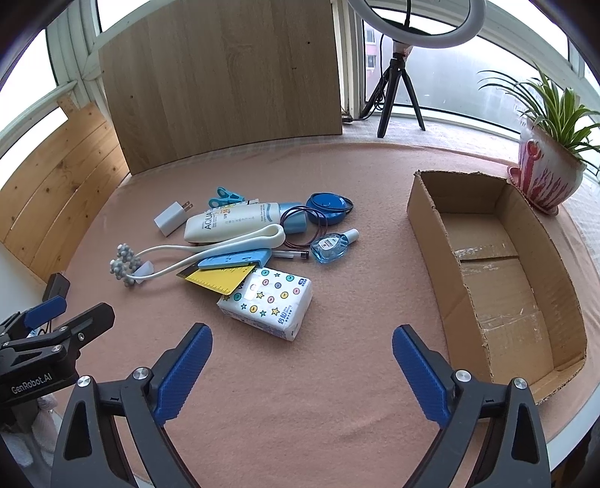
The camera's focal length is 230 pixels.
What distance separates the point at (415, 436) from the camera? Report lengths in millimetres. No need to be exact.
133 millimeters
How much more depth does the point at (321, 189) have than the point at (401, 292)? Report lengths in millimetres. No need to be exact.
100 millimeters
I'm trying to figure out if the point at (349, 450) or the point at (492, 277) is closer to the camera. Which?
The point at (349, 450)
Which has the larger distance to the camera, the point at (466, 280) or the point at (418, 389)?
The point at (466, 280)
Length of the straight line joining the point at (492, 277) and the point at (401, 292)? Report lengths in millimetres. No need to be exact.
122 millimeters
